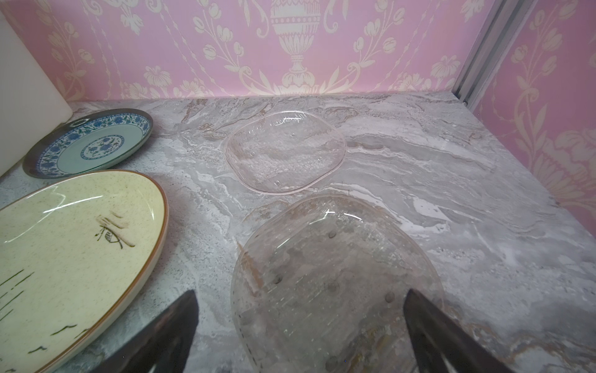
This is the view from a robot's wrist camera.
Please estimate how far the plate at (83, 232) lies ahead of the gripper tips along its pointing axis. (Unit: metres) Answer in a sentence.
Counting only the direction the gripper points, the plate at (83, 232) is ahead of the jaw tips by 0.102 m.
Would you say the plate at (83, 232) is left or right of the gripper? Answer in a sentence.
The plate at (83, 232) lies to the gripper's left.
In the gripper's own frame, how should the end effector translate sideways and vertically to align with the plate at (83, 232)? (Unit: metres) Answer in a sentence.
The alignment correction needed for the plate at (83, 232) in the gripper's frame is 0.217 m left and 0.047 m down.
